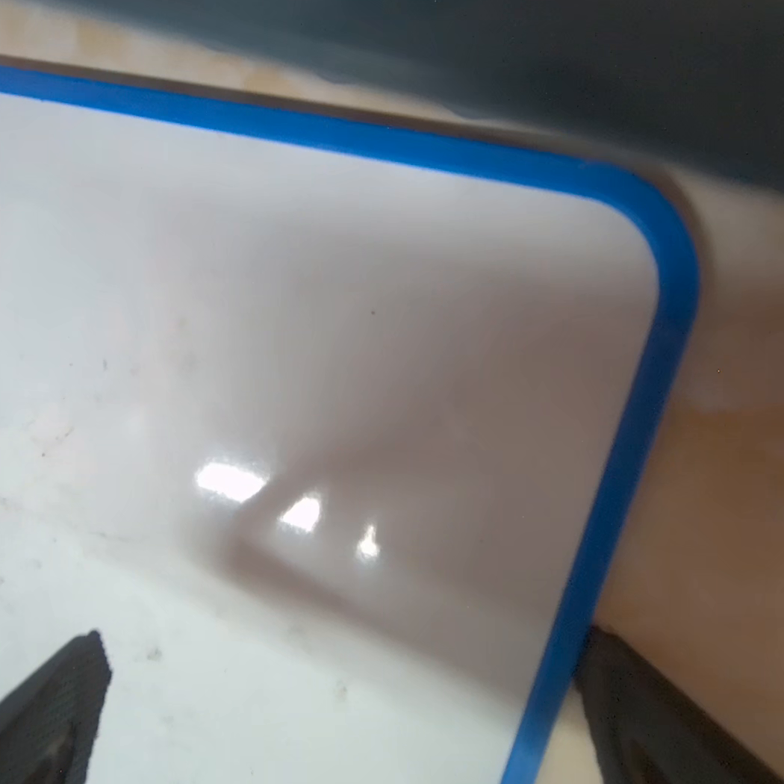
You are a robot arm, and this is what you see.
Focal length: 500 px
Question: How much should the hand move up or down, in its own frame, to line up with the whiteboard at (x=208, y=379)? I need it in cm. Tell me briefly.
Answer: Move 3.8 cm up.

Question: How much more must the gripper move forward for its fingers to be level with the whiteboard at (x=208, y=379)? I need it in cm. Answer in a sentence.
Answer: In the gripper's forward direction, the gap from the tips to the whiteboard at (x=208, y=379) measures 4.2 cm.

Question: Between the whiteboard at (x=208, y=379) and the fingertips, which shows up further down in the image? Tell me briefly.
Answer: The fingertips are further down in the image.

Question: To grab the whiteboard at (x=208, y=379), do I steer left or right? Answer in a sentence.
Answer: To grasp the whiteboard at (x=208, y=379), the jaws have to slide left.

